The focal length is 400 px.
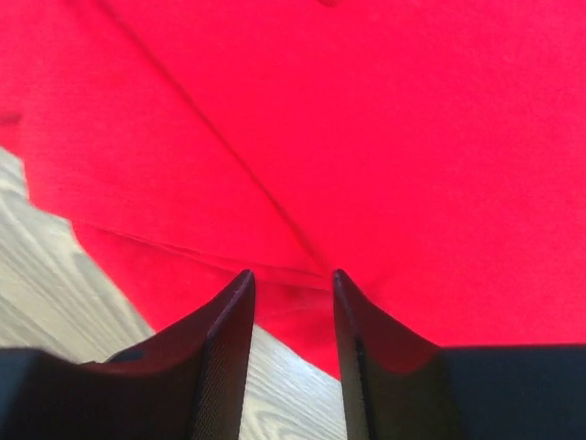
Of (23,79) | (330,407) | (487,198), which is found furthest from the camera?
(330,407)

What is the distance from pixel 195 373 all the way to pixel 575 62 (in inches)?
8.18

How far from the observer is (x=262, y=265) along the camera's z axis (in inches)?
6.96

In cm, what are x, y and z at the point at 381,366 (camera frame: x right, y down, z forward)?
(1.4, 2.3, 6.2)

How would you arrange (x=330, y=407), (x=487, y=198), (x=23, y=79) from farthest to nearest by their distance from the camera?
(x=330, y=407) > (x=487, y=198) > (x=23, y=79)

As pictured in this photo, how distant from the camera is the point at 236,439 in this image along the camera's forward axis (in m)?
0.113

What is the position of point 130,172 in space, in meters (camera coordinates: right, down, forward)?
(-0.070, -0.020, 0.175)

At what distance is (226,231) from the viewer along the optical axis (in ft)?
0.593

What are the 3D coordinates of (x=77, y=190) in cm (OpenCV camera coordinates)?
(-9.1, -1.2, 17.1)

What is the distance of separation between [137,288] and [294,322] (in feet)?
0.252

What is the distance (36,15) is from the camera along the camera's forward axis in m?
0.172

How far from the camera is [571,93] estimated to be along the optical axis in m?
0.182

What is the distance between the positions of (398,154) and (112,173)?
12.8 centimetres

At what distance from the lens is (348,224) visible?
0.638ft

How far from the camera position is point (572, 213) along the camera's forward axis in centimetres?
19.1

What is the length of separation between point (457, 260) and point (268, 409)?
127 millimetres

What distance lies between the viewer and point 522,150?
0.187 m

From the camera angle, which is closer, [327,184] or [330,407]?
[327,184]

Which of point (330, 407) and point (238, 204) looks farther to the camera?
point (330, 407)

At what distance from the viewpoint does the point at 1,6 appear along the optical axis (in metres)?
0.176

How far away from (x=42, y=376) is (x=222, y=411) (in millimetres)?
65

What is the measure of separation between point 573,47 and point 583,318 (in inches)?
5.27

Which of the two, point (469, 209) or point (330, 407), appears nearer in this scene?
point (469, 209)
